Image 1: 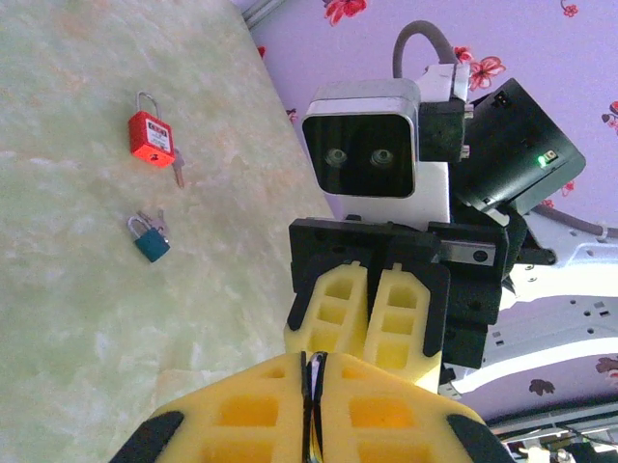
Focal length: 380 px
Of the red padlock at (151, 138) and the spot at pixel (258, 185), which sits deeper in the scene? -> The spot at pixel (258, 185), I'd say.
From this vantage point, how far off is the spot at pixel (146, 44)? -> The spot at pixel (146, 44) sits about 0.473 m away.
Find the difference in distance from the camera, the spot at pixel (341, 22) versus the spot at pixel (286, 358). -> Estimated 0.727 m.
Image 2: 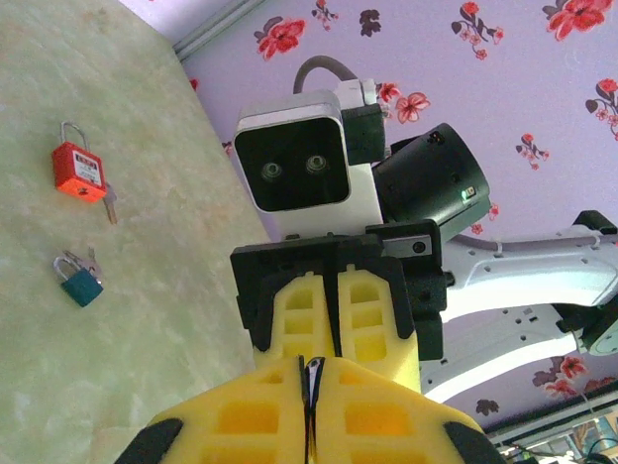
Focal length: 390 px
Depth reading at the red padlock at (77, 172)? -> It's roughly 0.346 m from the lens.
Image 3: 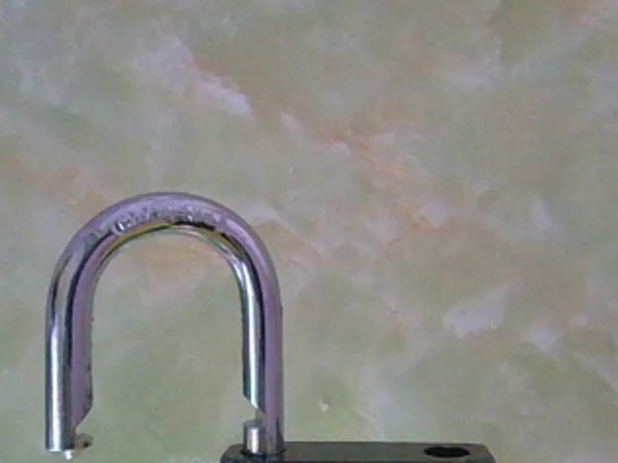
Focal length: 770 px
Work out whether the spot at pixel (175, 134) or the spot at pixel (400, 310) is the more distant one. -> The farther one is the spot at pixel (175, 134).
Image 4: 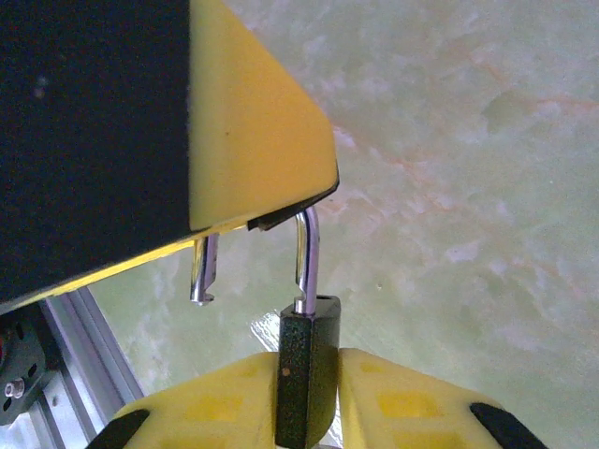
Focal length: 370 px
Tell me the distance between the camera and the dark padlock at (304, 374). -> I'd estimate 0.079 m.
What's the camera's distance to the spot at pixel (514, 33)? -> Its depth is about 0.164 m.
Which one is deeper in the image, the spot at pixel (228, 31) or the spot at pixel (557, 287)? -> It would be the spot at pixel (557, 287).
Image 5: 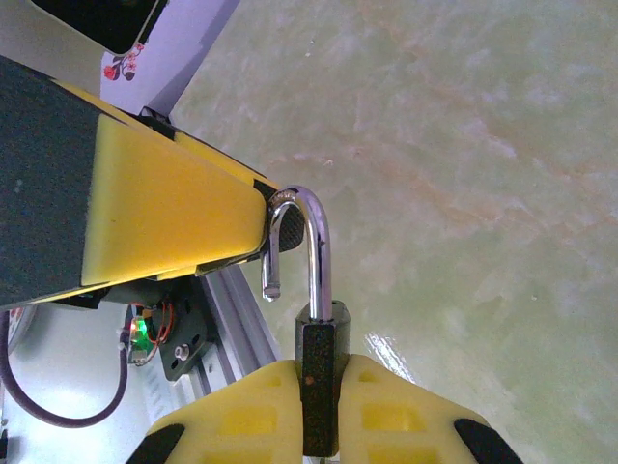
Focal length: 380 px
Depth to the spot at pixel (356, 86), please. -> It's 0.284 m away.
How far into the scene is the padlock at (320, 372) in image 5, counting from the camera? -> Close to 0.077 m.
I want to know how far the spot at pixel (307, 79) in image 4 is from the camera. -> I'd estimate 0.210 m.
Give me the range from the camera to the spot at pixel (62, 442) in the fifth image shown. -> About 0.462 m.
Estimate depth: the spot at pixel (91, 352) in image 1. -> Approximately 0.256 m.
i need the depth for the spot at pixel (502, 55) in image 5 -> Roughly 0.213 m from the viewpoint.
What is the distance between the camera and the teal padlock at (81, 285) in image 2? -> The teal padlock at (81, 285) in image 2 sits about 0.304 m away.
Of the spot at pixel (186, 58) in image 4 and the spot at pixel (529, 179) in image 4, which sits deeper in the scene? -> It's the spot at pixel (529, 179) in image 4.
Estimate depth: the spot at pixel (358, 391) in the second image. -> 0.072 m.
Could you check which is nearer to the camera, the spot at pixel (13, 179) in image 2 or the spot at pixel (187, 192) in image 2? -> It's the spot at pixel (13, 179) in image 2.
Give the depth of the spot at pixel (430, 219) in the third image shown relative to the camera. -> Its depth is about 0.166 m.
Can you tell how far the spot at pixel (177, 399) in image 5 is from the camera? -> Approximately 0.330 m.
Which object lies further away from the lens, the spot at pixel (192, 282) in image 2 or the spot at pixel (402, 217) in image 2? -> the spot at pixel (192, 282) in image 2
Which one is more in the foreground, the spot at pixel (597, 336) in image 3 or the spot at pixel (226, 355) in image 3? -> The spot at pixel (597, 336) in image 3 sits closer.
